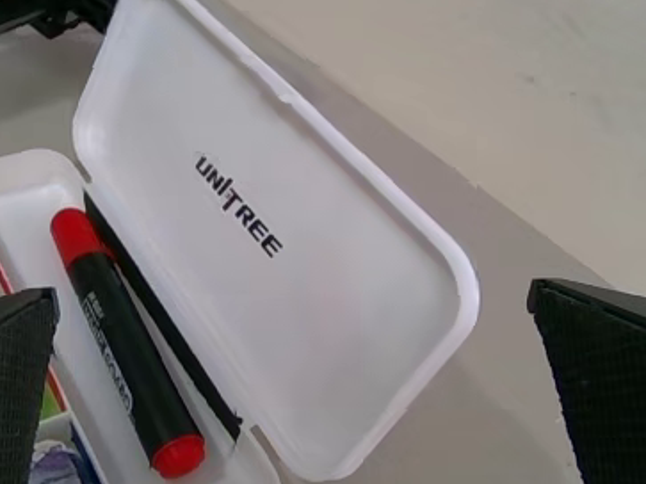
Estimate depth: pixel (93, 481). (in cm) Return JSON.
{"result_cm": 21.5}

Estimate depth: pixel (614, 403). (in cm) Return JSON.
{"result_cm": 8.5}

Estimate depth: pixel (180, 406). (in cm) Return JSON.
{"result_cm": 22.8}

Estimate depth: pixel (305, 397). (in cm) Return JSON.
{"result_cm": 21.3}

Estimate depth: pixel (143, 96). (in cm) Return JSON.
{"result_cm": 26.7}

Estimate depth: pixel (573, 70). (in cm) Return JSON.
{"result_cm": 52.8}

